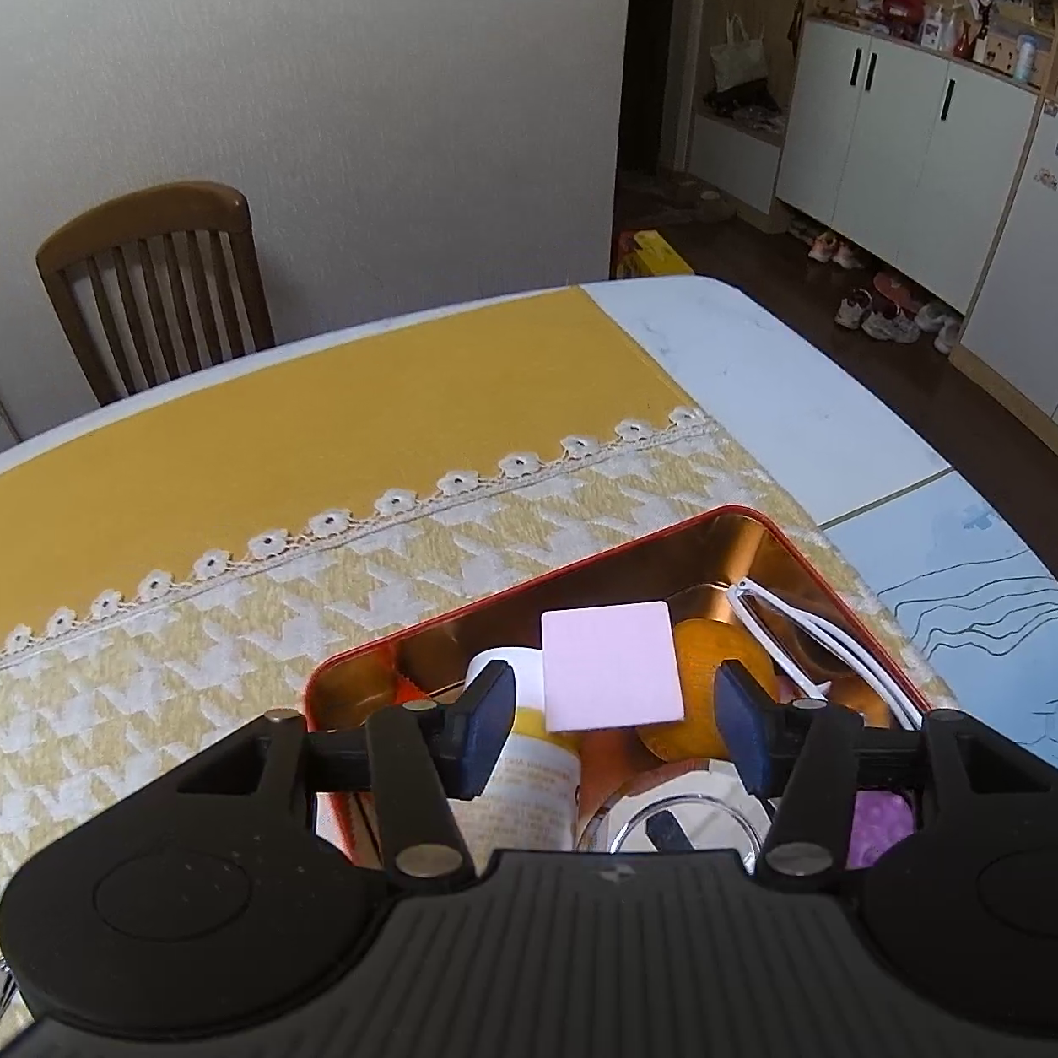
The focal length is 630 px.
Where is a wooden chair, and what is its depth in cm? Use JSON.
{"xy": [159, 283], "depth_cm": 77.5}
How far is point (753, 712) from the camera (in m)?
0.107
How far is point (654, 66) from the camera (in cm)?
232.8
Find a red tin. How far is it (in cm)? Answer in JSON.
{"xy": [538, 591], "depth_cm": 21.8}
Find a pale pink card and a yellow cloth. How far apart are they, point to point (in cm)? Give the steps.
Pale pink card: pixel (610, 666), depth ≈ 19.3 cm
Yellow cloth: pixel (327, 434), depth ≈ 34.5 cm
Gap in the image plane ≈ 19.5 cm
Depth gap = 34.5 - 19.3 = 15.2 cm
Straight-line distance = √(gap in the image plane² + depth gap²) = √(19.5² + 15.2²) = 24.7 cm
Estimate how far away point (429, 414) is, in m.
0.361
